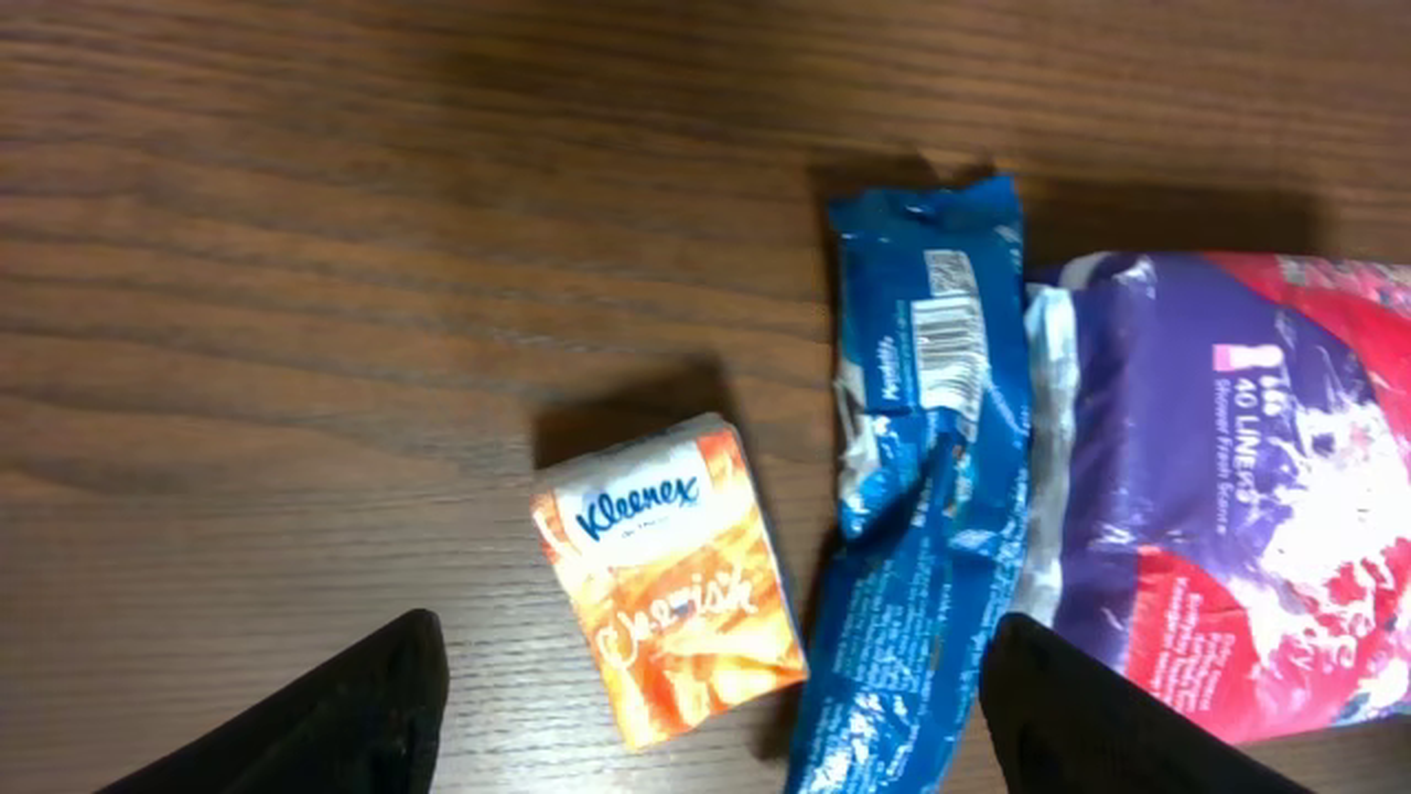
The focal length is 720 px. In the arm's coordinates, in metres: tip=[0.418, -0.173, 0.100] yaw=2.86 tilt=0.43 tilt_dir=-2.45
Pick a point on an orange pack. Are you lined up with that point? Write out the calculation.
Orange pack: pixel (649, 519)
Spot straight below the gripper: (625, 507)
Error right in the image ≈ 0.006 m
Error up in the image ≈ -0.003 m
Image right, in the arm's axes = (cos(yaw), sin(yaw)) = (cos(2.86), sin(2.86)) = (-0.961, 0.278)
Image up, in the arm's axes = (-sin(yaw), cos(yaw)) = (-0.278, -0.961)
Move = error right × image right + error up × image up = 0.006 × (-0.961, 0.278) + (-0.003) × (-0.278, -0.961) = (-0.005, 0.005) m
New position = tip + move = (0.418, -0.173) + (-0.005, 0.005) = (0.413, -0.168) m
Distance to move = √((-0.005)² + 0.005²) = 0.007 m
Lined up (within 0.02 m)? 0.007 < 0.02, so yes
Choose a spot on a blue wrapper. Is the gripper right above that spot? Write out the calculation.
Blue wrapper: pixel (933, 356)
Spot straight below the gripper: (625, 507)
Error right in the image ≈ 0.077 m
Error up in the image ≈ 0.036 m
Image right, in the arm's axes = (cos(yaw), sin(yaw)) = (cos(2.86), sin(2.86)) = (-0.961, 0.278)
Image up, in the arm's axes = (-sin(yaw), cos(yaw)) = (-0.278, -0.961)
Move = error right × image right + error up × image up = 0.077 × (-0.961, 0.278) + 0.036 × (-0.278, -0.961) = (-0.084, -0.013) m
New position = tip + move = (0.418, -0.173) + (-0.084, -0.013) = (0.334, -0.186) m
Distance to move = √((-0.084)² + (-0.013)²) = 0.085 m
Lined up (within 0.02 m)? 0.085 ≥ 0.02, so no
